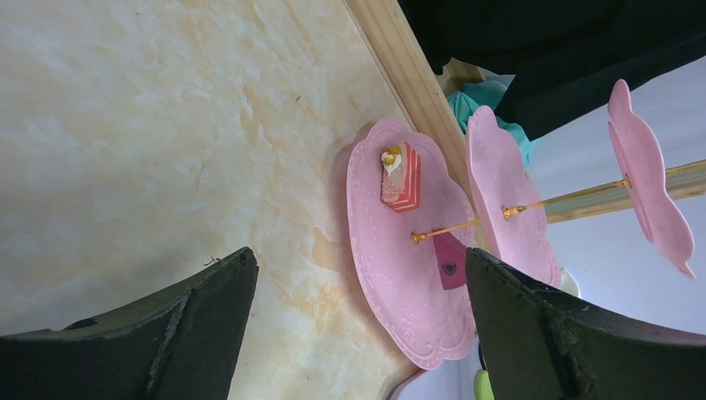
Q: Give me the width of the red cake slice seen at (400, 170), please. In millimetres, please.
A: About 38 mm
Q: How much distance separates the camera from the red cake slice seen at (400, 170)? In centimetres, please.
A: About 35.3 cm
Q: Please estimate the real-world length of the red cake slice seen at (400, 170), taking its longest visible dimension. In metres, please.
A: About 0.067 m
